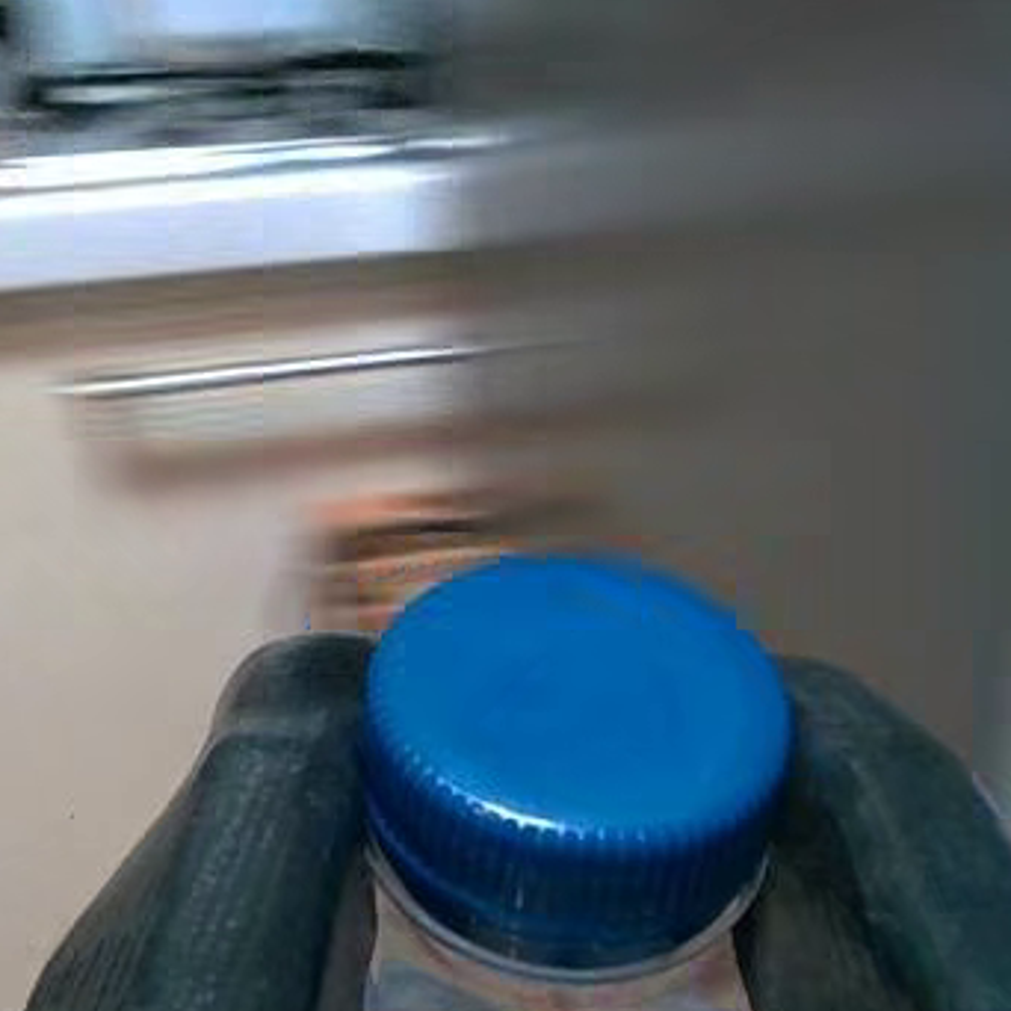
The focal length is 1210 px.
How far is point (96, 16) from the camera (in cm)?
88.3
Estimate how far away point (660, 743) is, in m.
0.08
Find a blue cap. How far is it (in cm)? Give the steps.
Position in the image: (574, 758)
Opposite edges: (365, 764), (784, 764)
Span in the image = 784 - 365 = 419 px
True span ~ 2.6 cm
Depth = focal length * true span / span in the image = 1210 * 2.6 / 419 = 7.5 cm
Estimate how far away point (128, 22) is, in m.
0.89
